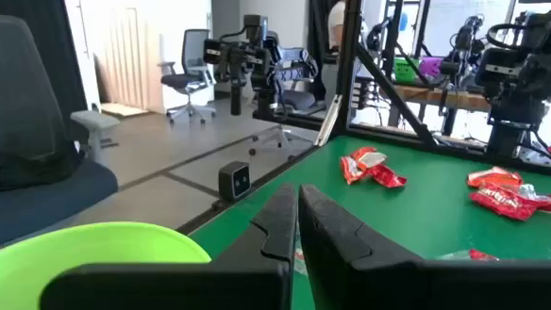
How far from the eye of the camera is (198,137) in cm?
353.7

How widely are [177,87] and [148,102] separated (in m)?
0.636

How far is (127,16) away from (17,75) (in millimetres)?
3331

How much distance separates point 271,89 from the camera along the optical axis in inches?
36.08

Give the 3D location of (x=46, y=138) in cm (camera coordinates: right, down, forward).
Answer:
(-101.5, -7.1, 134.4)

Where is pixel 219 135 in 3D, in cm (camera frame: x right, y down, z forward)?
(-66.4, -23.5, 363.3)

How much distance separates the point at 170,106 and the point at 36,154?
334.3 centimetres

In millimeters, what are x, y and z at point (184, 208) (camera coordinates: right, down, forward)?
(-632, 372, 2138)

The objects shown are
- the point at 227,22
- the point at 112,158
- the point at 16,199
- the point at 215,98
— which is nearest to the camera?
the point at 16,199

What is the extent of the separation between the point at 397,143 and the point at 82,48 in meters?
4.317

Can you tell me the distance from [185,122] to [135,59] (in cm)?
120.4

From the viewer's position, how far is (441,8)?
3.016m

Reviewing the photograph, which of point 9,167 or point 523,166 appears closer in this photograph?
point 523,166

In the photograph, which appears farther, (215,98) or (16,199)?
(215,98)

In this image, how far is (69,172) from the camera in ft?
4.171

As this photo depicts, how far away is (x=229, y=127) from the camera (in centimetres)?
391.9

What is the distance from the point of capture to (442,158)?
682mm

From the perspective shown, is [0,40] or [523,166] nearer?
[523,166]

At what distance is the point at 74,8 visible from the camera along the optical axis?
12.066 feet

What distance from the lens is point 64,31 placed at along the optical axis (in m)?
2.851

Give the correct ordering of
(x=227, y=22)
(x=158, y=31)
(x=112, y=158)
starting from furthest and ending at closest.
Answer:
(x=227, y=22) > (x=158, y=31) > (x=112, y=158)

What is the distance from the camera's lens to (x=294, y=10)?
4.174 m

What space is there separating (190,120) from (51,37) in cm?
179.3
